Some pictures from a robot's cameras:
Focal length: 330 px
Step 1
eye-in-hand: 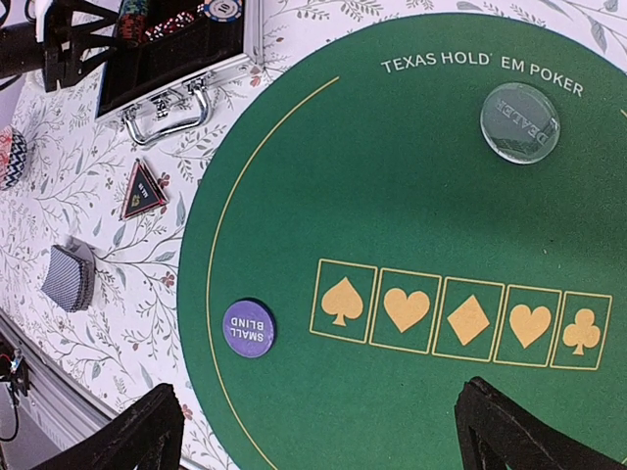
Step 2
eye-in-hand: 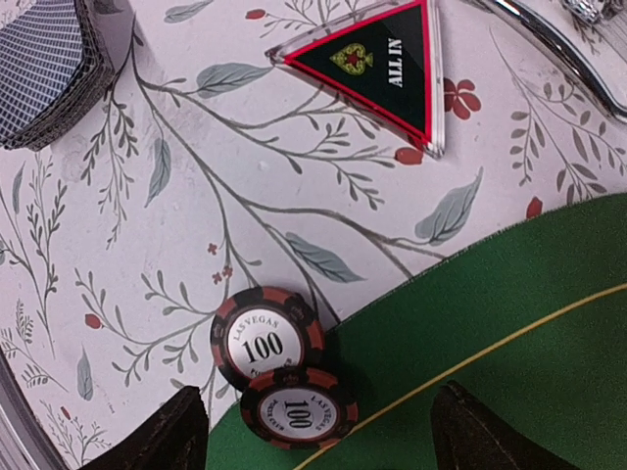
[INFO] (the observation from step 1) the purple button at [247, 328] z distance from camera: 25.3 cm
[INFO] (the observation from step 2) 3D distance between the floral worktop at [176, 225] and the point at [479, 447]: 11.9 cm
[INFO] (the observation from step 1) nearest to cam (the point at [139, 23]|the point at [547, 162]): the point at [547, 162]
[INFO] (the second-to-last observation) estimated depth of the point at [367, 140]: 23.8 cm
